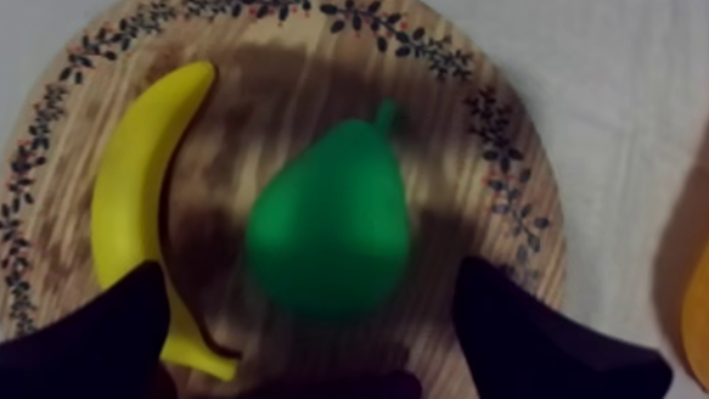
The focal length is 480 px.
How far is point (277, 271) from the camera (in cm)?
17.2
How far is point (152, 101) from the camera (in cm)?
19.8
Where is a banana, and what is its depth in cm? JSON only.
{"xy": [158, 114], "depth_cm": 19.7}
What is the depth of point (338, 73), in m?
0.217
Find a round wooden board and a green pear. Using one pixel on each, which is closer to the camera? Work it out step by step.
Round wooden board: at (320, 41), depth ≈ 21.8 cm
Green pear: at (328, 222), depth ≈ 16.8 cm
Depths: 16.8 < 21.8
Closer to the camera: green pear
